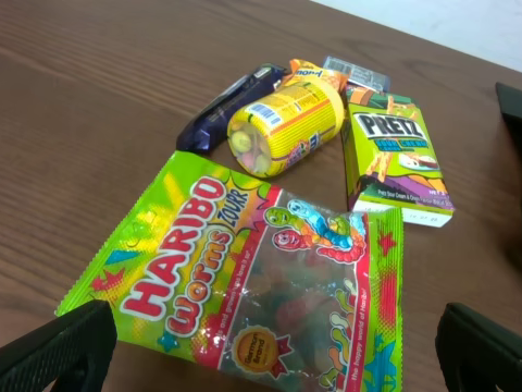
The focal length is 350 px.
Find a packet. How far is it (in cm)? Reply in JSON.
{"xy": [247, 279], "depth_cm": 20.8}
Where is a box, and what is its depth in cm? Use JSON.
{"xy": [393, 167], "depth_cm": 28.3}
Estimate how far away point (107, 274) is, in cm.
20.2
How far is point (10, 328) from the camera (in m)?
0.186
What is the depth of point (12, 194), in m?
0.236
